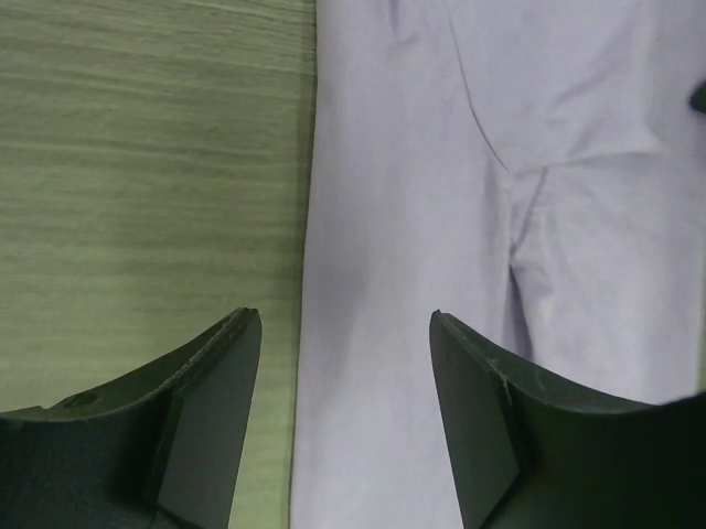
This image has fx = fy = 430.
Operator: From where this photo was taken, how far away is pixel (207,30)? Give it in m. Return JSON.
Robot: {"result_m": 0.187}
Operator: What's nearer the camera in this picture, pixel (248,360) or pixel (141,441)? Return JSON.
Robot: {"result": "pixel (141,441)"}
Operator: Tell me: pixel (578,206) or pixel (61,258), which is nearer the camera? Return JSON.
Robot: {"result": "pixel (61,258)"}
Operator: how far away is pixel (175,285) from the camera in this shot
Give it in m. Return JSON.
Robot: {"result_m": 0.193}
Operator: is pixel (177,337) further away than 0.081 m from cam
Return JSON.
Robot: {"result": true}
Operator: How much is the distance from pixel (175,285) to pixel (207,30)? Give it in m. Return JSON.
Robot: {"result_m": 0.113}
